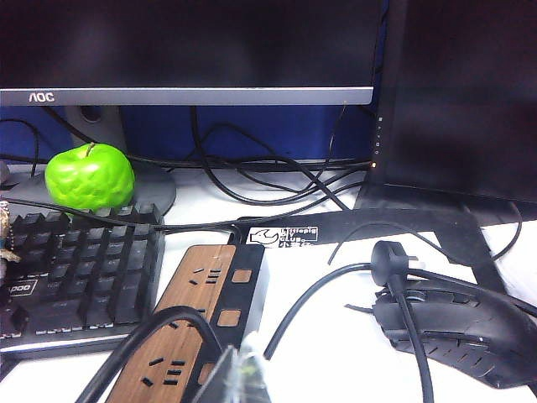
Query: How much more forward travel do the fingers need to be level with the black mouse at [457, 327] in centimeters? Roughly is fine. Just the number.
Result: 11
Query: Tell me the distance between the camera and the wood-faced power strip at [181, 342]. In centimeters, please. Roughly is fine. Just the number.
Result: 24
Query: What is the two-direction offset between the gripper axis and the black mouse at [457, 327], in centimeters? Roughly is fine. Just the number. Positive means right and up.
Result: 13, -12
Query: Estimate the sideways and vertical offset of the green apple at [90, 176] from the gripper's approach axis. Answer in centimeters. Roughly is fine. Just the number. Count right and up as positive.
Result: -17, -9
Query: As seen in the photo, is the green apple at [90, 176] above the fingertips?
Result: yes
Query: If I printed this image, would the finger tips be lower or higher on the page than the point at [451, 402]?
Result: higher
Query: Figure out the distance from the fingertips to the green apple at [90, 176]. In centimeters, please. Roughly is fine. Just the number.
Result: 32
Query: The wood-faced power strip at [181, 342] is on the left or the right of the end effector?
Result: left
